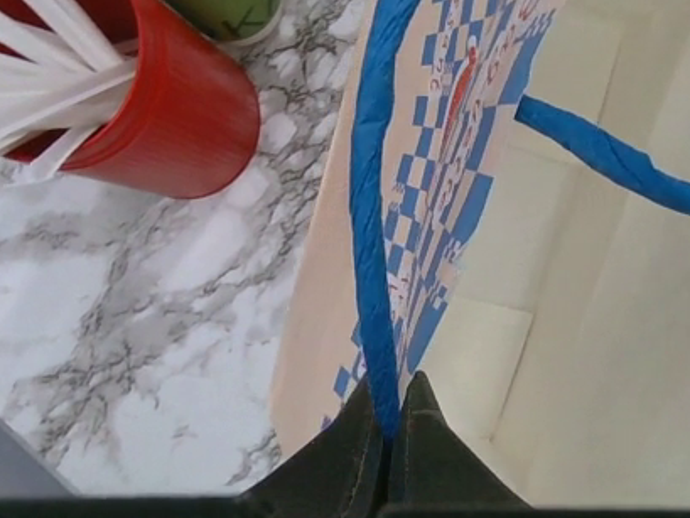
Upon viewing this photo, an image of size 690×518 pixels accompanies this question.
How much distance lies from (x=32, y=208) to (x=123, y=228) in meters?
0.071

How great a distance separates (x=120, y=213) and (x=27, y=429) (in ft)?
0.569

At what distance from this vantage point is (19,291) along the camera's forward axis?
19.86 inches

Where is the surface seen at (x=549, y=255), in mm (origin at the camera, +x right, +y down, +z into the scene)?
(122, -2, 386)

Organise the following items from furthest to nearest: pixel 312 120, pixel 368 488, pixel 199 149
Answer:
pixel 312 120
pixel 199 149
pixel 368 488

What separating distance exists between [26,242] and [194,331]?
0.141 m

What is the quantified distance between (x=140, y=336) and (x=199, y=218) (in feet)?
0.308

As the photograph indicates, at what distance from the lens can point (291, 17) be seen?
18.18 inches

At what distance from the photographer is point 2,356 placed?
50.7cm

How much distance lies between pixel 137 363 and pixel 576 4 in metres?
0.369

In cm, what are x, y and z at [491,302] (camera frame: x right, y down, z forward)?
(9.0, 2.7, 39.8)

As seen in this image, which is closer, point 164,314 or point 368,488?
point 368,488

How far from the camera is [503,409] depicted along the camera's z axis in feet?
1.308

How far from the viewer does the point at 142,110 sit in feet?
1.089

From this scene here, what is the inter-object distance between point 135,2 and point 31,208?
237 mm

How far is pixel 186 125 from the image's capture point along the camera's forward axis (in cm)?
37.3

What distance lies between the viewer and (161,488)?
47.8 centimetres

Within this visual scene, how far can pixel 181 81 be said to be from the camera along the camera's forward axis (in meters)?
0.353

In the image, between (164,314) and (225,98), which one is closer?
(225,98)

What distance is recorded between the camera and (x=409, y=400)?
0.399ft

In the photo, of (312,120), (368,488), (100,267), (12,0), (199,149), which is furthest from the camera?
(100,267)

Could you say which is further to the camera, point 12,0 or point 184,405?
point 184,405

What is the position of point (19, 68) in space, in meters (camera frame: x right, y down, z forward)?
(-0.156, -0.091, 0.345)
